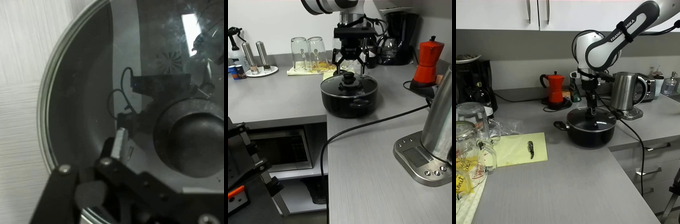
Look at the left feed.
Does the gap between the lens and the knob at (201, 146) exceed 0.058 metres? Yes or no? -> Yes
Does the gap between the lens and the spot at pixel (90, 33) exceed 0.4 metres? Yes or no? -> No
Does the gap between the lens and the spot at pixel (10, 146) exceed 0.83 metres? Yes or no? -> No
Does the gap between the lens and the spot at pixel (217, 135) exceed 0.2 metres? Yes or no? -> No
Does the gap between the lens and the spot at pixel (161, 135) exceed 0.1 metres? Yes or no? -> Yes
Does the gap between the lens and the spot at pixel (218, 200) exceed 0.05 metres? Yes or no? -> Yes
